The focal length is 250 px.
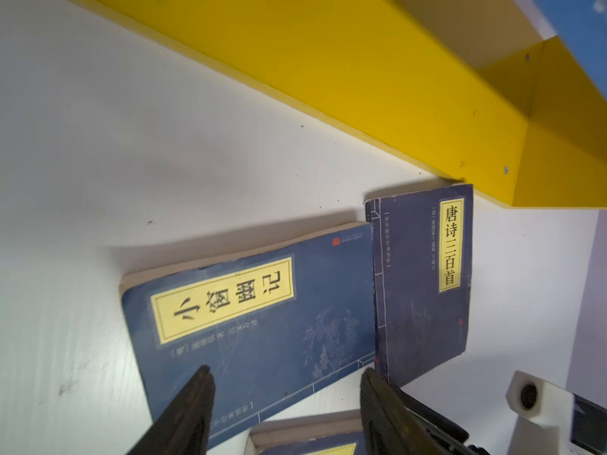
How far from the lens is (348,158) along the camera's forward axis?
8.67 inches

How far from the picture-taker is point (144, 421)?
157 mm

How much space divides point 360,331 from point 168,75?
0.765 ft

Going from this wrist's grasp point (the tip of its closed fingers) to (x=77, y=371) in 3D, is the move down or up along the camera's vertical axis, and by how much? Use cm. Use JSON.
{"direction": "down", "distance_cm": 2.5}

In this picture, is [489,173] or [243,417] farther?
[489,173]

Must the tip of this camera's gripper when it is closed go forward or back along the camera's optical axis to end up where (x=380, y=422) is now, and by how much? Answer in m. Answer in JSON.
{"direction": "back", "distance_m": 0.018}

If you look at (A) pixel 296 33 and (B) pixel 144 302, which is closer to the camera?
(B) pixel 144 302

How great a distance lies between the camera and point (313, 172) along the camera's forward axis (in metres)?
0.20

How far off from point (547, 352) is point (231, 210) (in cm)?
57.1

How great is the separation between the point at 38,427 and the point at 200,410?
0.14m

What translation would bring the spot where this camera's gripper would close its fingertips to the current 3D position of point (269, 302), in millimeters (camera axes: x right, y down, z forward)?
(-19, -1, 89)

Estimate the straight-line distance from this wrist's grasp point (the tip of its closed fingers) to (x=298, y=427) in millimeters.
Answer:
166

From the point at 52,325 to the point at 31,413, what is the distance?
1.81 inches

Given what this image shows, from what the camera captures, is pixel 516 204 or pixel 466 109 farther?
pixel 516 204

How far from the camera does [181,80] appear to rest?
0.502 feet

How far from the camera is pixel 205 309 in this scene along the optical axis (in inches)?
6.20

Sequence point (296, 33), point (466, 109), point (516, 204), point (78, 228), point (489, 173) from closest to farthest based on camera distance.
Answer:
point (78, 228) → point (296, 33) → point (466, 109) → point (489, 173) → point (516, 204)

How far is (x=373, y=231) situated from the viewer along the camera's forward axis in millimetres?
229

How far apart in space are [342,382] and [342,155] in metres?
0.19

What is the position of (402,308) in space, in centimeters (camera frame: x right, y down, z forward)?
(9.7, 7.6, 25.8)

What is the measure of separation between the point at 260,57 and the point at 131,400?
22.1cm

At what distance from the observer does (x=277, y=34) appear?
17.1 centimetres

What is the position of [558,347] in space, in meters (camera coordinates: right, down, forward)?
(0.442, 0.197, 0.469)

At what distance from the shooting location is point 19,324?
0.402ft

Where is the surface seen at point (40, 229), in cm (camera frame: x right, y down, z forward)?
(-13.8, 0.1, 12.5)

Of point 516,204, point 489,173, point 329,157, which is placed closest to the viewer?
point 329,157

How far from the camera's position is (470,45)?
270 mm
